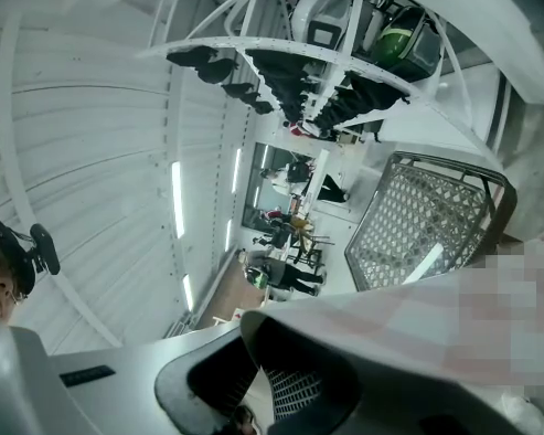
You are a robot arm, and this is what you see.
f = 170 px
1. What's the z-distance of the point at (153, 125) from the camera?
About 4.7 ft
2. Answer this for the image: the point at (182, 119) closer to the camera than the point at (107, 247)?
No
3. What is the depth value of the point at (278, 274)?
About 8.4 ft
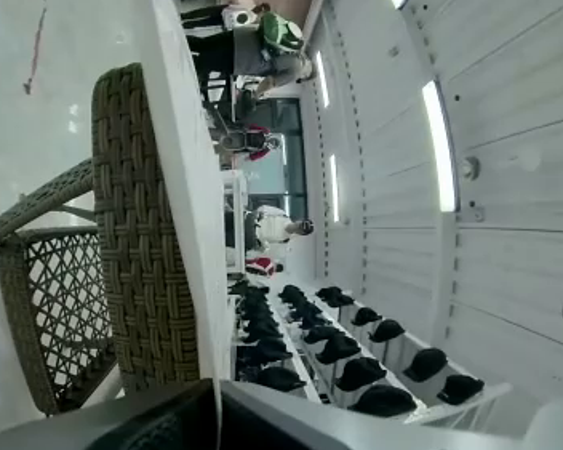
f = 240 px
4. What's the z-distance of the point at (359, 241) from the camera?
About 15.6 ft
5. Answer this for the image: the point at (296, 181) closer to the camera than the point at (391, 212)?
No
6. What is the depth value of the point at (256, 188)?
About 18.6 ft
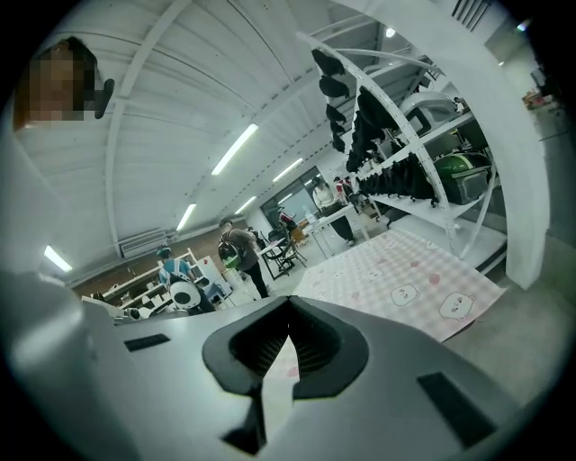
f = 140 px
7. What's the z-distance of the point at (205, 154) from the camera?
About 7.0 ft
8. Answer this for the image: the point at (217, 171) closer to the camera than the point at (303, 125)?
Yes
9. What is the depth value of the point at (165, 187)?
About 6.9 ft
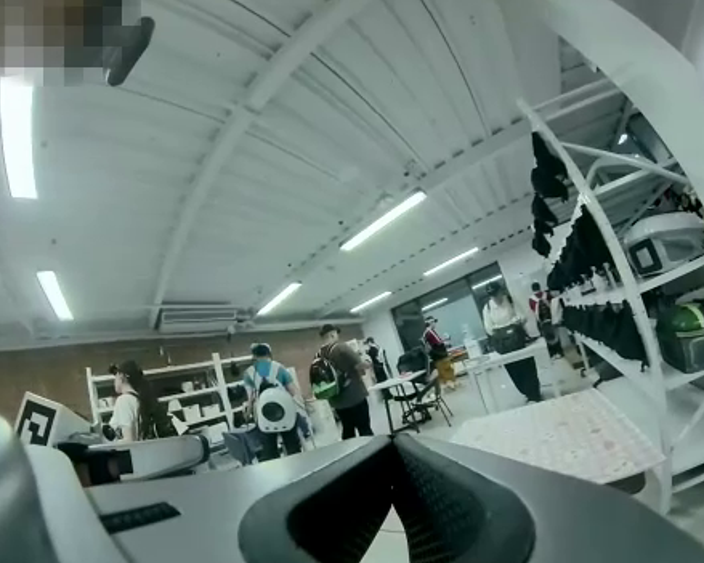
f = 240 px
10. What's the z-distance of the point at (432, 114) from the camera?
About 6.4 ft
11. Answer this for the image: the point at (419, 233) closer to the camera than the point at (308, 236)?
No
12. What is the depth value of the point at (305, 259)?
About 12.6 ft
